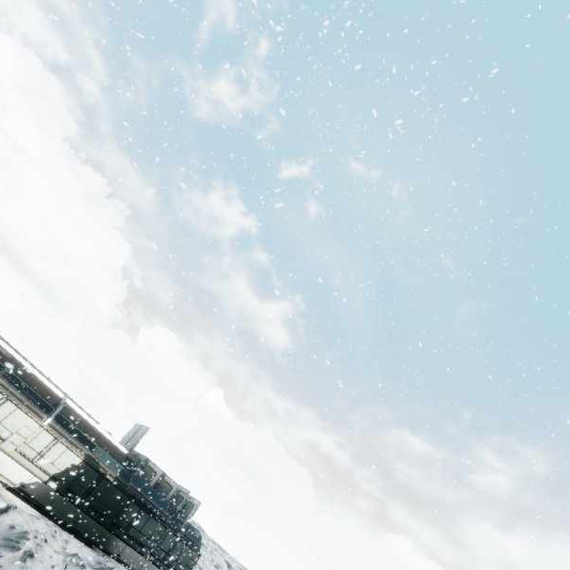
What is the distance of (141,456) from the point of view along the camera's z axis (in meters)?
22.9

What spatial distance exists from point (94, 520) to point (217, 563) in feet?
97.4

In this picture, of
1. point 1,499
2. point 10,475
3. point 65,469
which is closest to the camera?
point 1,499

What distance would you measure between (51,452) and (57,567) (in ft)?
20.6

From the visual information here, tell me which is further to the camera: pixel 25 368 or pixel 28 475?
pixel 25 368

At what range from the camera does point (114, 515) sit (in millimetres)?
18709

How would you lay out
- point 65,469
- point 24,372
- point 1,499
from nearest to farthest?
point 1,499, point 65,469, point 24,372

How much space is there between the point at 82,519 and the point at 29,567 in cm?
653

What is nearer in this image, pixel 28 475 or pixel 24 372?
pixel 28 475

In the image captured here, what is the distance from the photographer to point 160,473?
2263 cm

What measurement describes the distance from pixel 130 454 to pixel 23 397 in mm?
8687

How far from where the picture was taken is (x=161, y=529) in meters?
20.2

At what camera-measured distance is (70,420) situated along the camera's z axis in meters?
19.9

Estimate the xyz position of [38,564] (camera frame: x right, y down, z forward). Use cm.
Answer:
(-1003, 1136, 1232)

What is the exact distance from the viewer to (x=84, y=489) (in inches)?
710

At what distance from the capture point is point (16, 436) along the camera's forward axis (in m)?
16.6

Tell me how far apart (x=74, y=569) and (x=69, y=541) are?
2.54 m

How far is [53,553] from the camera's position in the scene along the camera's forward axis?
1333 centimetres

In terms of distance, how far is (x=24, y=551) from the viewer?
12.2 meters

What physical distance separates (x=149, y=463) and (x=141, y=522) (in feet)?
11.8

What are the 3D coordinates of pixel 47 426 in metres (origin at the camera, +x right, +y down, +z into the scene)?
(-13.89, 8.29, 17.72)

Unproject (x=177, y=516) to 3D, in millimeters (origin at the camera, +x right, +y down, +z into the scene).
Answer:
(-7826, 16869, 22043)

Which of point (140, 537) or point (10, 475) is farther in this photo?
point (140, 537)
